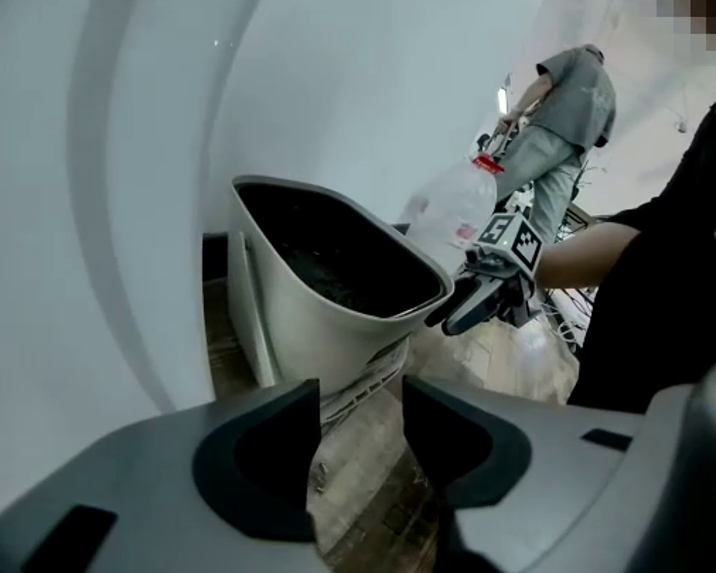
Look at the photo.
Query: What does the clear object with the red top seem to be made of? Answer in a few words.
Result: Clear plastic
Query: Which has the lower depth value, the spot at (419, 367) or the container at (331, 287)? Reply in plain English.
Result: Between the spot at (419, 367) and the container at (331, 287), the one more in the foreground is the container at (331, 287).
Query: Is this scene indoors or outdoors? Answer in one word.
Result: Indoors
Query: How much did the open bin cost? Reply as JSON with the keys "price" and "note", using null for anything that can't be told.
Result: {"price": null, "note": "The photo doesn't show what the bin cost."}
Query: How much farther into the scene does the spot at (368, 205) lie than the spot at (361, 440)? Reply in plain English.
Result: Compared with the spot at (361, 440), the spot at (368, 205) is farther from the lens by 14.2 inches.
